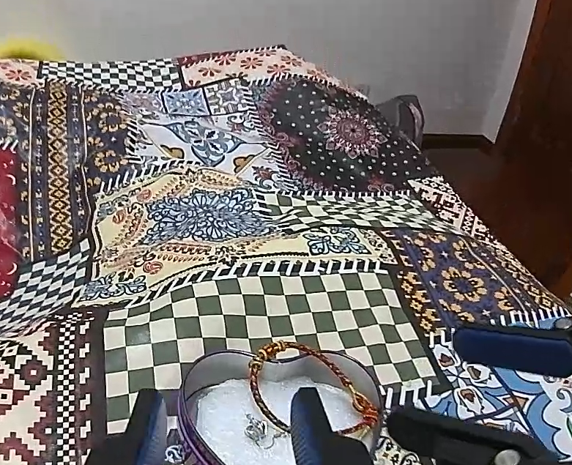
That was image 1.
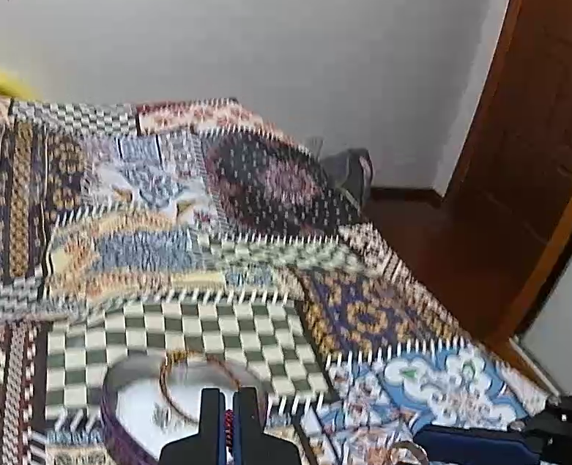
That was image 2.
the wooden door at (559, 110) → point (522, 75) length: 10.6 inches
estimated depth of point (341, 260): 25.4 inches
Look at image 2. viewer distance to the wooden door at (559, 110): 63.8 inches
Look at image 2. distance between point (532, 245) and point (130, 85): 67.1 inches
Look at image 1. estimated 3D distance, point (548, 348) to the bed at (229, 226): 11.5 inches
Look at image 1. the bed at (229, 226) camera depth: 15.4 inches
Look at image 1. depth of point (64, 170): 19.6 inches
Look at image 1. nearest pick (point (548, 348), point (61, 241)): point (548, 348)
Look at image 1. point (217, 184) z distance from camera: 18.8 inches
